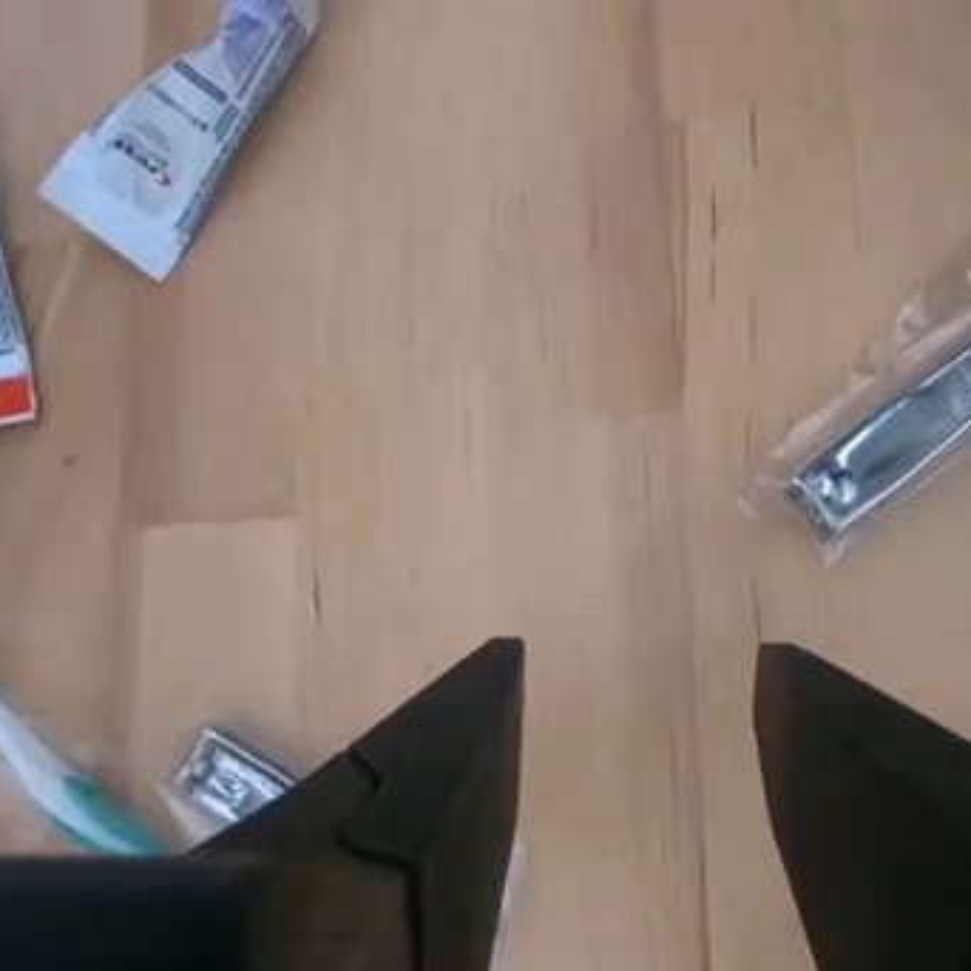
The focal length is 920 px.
<question>Does the white tube located at (134,180) fall inside the right half of the frame?</question>
<answer>no</answer>
<question>After a left-right mirror of this image, would the white tube located at (134,180) sit in the right or left half?</question>
<answer>right</answer>
